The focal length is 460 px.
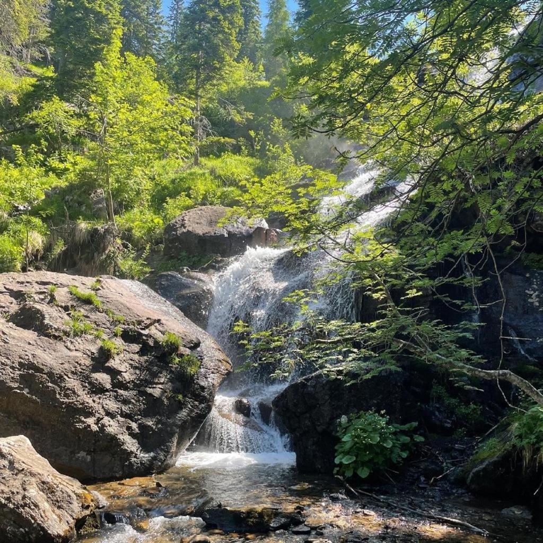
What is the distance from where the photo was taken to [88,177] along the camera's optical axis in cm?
1602

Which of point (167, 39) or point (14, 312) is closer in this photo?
point (14, 312)

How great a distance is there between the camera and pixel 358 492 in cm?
632

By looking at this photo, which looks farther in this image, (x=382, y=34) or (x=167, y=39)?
(x=167, y=39)

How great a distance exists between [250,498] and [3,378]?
3.80 metres

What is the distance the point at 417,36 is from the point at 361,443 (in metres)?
5.55

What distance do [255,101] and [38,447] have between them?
2654 cm

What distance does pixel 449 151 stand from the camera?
2986mm

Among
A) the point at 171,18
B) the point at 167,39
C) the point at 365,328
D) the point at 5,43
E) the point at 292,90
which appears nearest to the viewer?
the point at 292,90

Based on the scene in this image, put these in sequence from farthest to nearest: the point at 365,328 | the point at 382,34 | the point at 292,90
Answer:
the point at 365,328 > the point at 292,90 > the point at 382,34

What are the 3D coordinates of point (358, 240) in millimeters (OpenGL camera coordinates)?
(1061, 380, -5680)

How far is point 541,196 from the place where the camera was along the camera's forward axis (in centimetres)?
345

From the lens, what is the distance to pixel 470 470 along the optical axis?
21.6ft

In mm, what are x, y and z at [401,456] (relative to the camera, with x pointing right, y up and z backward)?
(1945, -2761, -6934)

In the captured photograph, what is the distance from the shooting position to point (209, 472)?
7500 millimetres

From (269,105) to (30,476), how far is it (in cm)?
2721

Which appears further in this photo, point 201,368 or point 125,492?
point 201,368

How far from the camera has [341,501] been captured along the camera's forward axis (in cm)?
598

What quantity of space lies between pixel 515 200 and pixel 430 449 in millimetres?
5550

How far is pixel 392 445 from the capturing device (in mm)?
6930

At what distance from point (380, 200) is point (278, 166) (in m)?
19.3

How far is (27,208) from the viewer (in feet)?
52.4

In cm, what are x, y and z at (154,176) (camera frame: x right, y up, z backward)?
(-518, 420, -2047)
